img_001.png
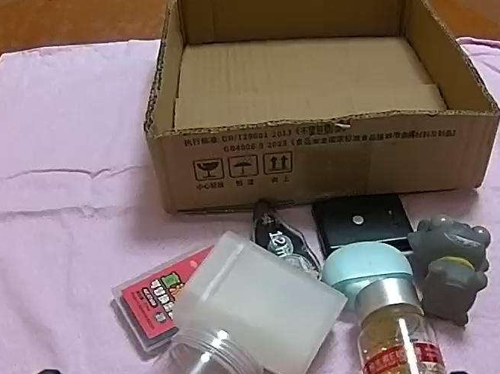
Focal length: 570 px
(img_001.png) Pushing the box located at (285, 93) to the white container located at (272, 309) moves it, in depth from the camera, closer
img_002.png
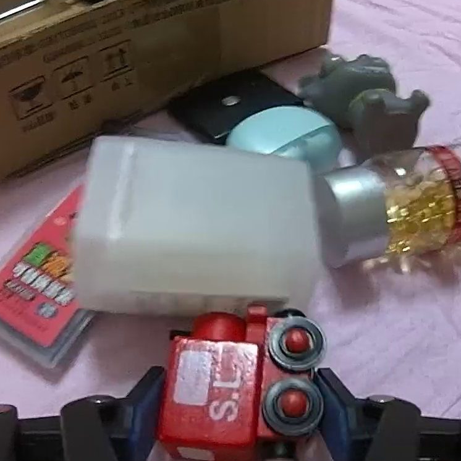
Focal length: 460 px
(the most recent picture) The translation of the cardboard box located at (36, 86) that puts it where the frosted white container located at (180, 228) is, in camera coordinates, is 8.1 cm to the right, 7.7 cm down and 4.9 cm back.
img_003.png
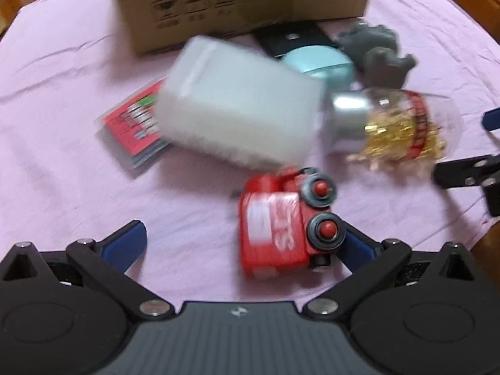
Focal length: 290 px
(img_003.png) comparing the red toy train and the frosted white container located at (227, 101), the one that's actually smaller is the red toy train.
